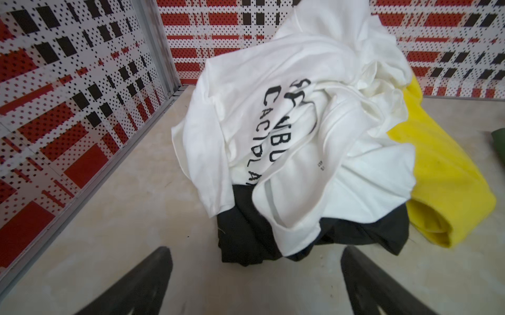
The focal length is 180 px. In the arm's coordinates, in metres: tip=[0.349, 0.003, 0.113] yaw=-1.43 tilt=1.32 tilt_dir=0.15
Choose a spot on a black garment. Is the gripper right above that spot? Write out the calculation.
Black garment: pixel (248, 245)
Going straight down, the gripper lands at: (256, 304)
Offset right in the image ≈ -0.007 m
Offset up in the image ≈ 0.038 m
Image right, in the arm's axes = (cos(yaw), sin(yaw)) = (cos(-1.43), sin(-1.43)) = (0.140, -0.990)
Image up, in the arm's axes = (-sin(yaw), cos(yaw)) = (0.990, 0.140)
Move = offset right * image right + offset up * image up = -0.007 * (0.140, -0.990) + 0.038 * (0.990, 0.140) = (0.037, 0.012) m
Goal = tip + move = (0.349, 0.003) + (0.037, 0.012) = (0.386, 0.015) m
Distance to move = sqrt(0.037^2 + 0.012^2) = 0.039 m
Lined up (within 0.02 m)? 0.039 >= 0.02, so no
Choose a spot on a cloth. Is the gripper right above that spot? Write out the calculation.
Cloth: pixel (297, 104)
Going straight down, the gripper lands at: (256, 304)
Offset right in the image ≈ 0.040 m
Offset up in the image ≈ 0.104 m
Image right, in the arm's axes = (cos(yaw), sin(yaw)) = (cos(-1.43), sin(-1.43)) = (0.140, -0.990)
Image up, in the arm's axes = (-sin(yaw), cos(yaw)) = (0.990, 0.140)
Move = offset right * image right + offset up * image up = 0.040 * (0.140, -0.990) + 0.104 * (0.990, 0.140) = (0.109, -0.025) m
Goal = tip + move = (0.349, 0.003) + (0.109, -0.025) = (0.458, -0.022) m
Distance to move = sqrt(0.109^2 + (-0.025)^2) = 0.112 m
Lined up (within 0.02 m)? 0.112 >= 0.02, so no
